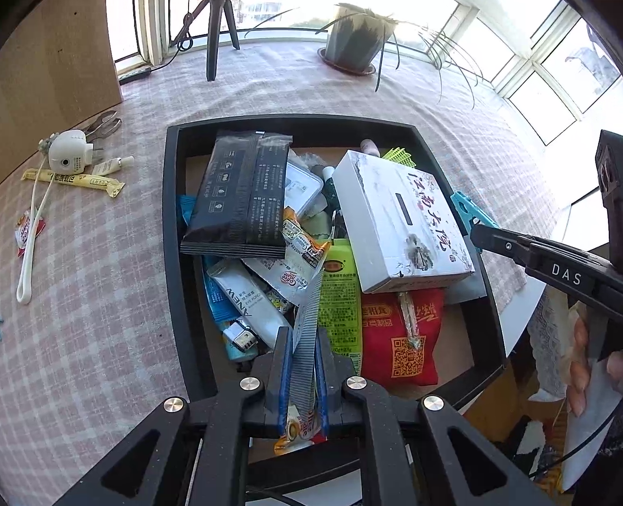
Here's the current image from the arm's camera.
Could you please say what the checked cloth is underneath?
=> The checked cloth is under the black tray full of packets.
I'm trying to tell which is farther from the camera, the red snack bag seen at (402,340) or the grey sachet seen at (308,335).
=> the red snack bag
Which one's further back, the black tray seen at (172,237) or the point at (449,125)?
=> the point at (449,125)
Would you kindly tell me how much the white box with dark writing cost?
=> I'm sorry, but the photo can't tell me what the box cost.
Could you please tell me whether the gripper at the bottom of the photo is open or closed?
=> The gripper's jaws look nearly closed, with their blue-edged tips close together.
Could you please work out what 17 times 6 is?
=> It is 102.
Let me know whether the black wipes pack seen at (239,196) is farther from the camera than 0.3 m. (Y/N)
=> N
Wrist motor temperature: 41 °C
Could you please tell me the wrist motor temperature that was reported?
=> The reported wrist motor temperature is 41 °C.
